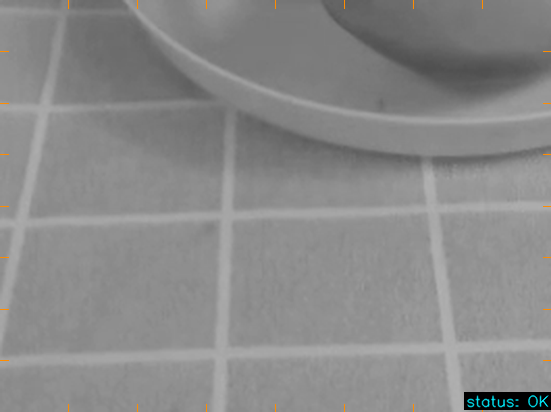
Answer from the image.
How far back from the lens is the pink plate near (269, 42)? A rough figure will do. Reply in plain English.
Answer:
It's 33 cm away.
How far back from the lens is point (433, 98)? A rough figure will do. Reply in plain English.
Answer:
It's about 31 cm away.
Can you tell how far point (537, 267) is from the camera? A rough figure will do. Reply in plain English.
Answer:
I'd estimate 28 cm.
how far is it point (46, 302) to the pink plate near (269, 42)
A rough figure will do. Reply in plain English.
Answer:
Roughly 10 cm in a straight line.
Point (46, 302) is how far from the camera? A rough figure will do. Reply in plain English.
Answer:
Close to 28 cm.
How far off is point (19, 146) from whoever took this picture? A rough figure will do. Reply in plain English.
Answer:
Its depth is about 31 cm.
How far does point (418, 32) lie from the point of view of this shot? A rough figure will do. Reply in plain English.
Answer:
Roughly 29 cm.
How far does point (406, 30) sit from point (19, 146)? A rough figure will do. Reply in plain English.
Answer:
Straight line: 10 cm.
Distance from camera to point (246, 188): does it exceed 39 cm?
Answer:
no
